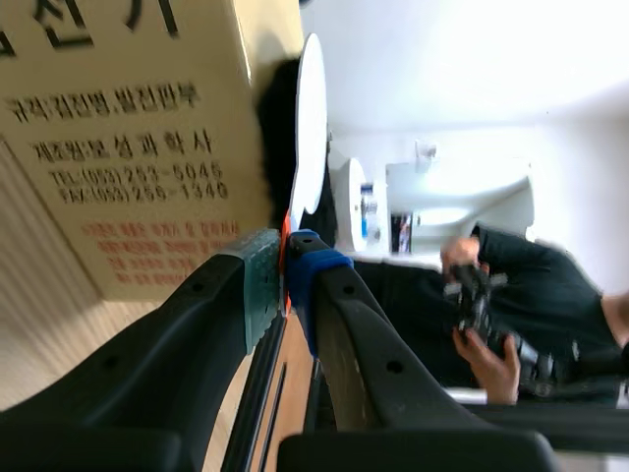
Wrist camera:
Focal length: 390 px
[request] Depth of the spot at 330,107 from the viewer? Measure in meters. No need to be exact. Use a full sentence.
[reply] The spot at 330,107 sits 2.17 m from the camera.
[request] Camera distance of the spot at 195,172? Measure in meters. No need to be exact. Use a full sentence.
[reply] From the viewpoint of this photo, the spot at 195,172 is 0.14 m away.
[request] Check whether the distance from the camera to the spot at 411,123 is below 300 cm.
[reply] yes
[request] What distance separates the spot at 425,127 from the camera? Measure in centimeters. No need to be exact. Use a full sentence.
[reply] Looking through the camera, the spot at 425,127 is about 241 cm away.
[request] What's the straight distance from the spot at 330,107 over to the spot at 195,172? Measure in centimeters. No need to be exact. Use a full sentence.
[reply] The estimated distance from the spot at 195,172 to the spot at 330,107 is 214 cm.
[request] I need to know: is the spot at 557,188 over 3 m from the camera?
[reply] no
